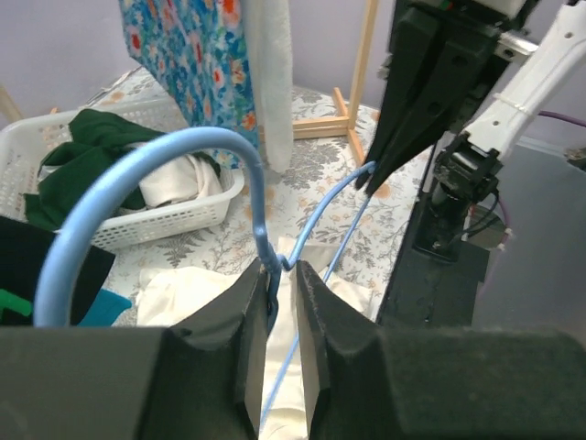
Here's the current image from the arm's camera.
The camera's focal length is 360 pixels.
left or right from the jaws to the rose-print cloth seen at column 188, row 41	Left
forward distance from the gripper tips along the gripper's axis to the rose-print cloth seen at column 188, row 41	16 inches
